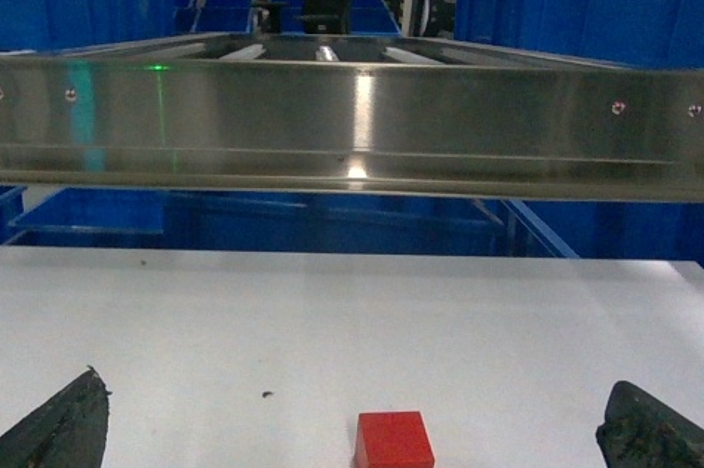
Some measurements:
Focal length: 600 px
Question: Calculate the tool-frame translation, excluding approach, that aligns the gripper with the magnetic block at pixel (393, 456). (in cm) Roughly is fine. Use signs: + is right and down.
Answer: 3, 17

